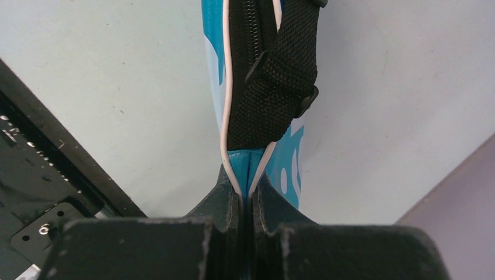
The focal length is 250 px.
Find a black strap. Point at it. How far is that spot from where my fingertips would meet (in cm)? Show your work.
Where the fingertips would meet: at (246, 168), depth ~ 14.9 cm
Black strap: at (281, 93), depth ~ 10.0 cm
Forward = object depth - fingertip depth = 10.0 - 14.9 = -4.9 cm
Right of the fingertips ~ 1.4 cm
Down from the fingertips ~ -3.5 cm
Total distance = sqrt(forward**2 + right**2 + down**2) = sqrt((-4.9)**2 + 1.4**2 + (-3.5)**2) = 6.2 cm
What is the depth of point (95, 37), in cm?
25.9
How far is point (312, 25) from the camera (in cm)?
10.9
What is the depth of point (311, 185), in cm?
36.4
